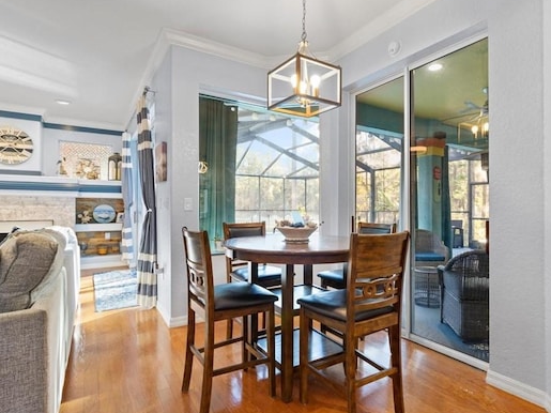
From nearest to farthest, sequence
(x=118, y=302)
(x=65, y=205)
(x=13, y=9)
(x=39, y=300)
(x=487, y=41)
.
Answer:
(x=39, y=300), (x=487, y=41), (x=13, y=9), (x=118, y=302), (x=65, y=205)

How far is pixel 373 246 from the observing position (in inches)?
58.6

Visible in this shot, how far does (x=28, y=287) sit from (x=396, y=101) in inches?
115

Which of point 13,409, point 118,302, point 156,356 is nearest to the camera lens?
point 13,409

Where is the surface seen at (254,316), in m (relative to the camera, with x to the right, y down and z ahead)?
(-0.13, 0.72, 2.10)

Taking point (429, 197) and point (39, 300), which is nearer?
point (39, 300)

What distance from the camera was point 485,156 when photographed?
2.14m

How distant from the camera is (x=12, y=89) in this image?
4.81 metres

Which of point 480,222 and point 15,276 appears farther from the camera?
point 480,222

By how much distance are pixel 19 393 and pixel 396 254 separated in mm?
1596

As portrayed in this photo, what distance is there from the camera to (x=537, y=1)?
1.72 metres

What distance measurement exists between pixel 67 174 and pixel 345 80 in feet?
18.2

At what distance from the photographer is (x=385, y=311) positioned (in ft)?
5.34

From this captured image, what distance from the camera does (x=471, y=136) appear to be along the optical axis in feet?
7.37

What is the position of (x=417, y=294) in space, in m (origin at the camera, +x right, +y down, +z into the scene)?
(1.24, 0.77, 2.68)

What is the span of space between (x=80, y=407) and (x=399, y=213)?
2653mm

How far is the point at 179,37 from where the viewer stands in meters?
3.19

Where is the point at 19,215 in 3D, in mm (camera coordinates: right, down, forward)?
(-4188, 156, 5627)

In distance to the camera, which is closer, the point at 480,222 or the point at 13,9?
the point at 480,222

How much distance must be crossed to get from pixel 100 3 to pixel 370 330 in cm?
324

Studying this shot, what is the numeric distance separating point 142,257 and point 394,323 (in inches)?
114

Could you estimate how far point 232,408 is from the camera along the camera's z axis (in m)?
1.77

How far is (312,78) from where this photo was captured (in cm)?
207
